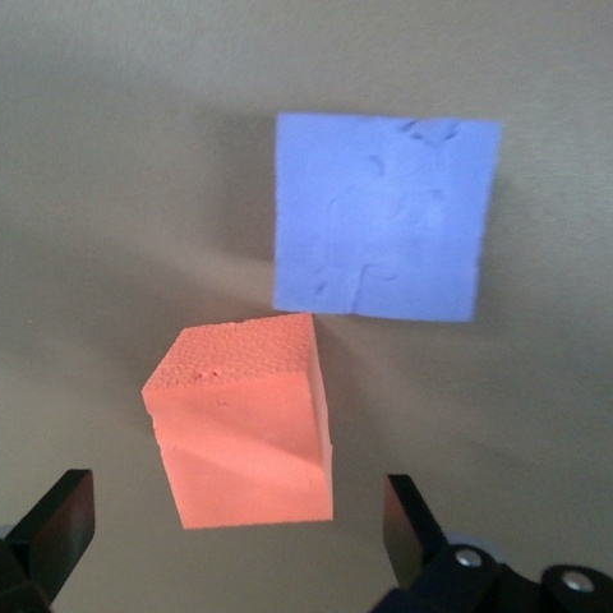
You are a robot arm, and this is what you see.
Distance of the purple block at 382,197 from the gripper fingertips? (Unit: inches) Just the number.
4.2
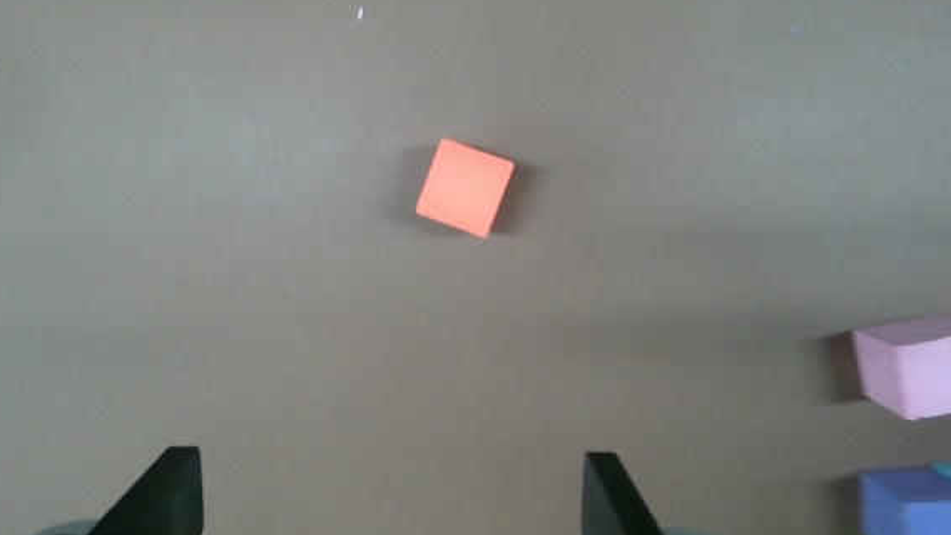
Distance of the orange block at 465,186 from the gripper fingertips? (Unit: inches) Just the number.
14.2
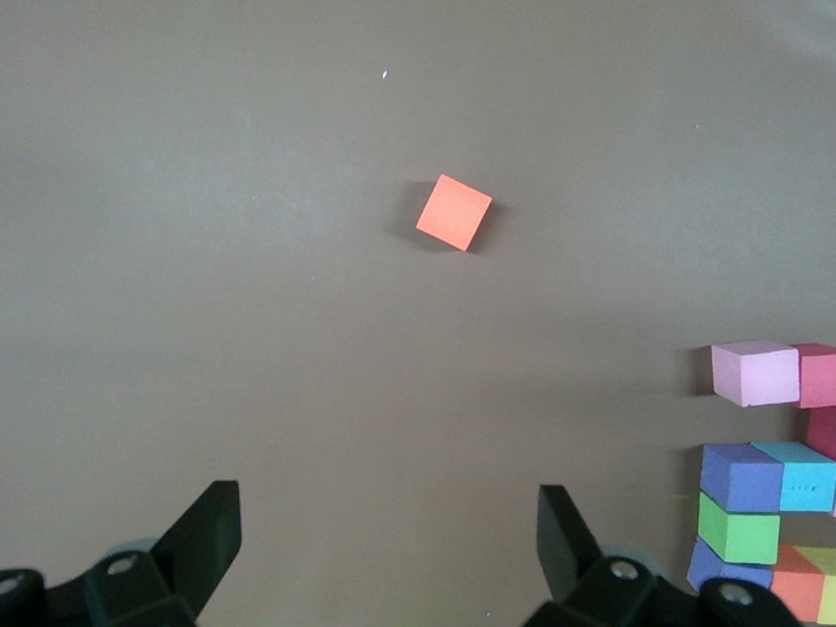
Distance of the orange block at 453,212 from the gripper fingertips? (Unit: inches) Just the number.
16.3
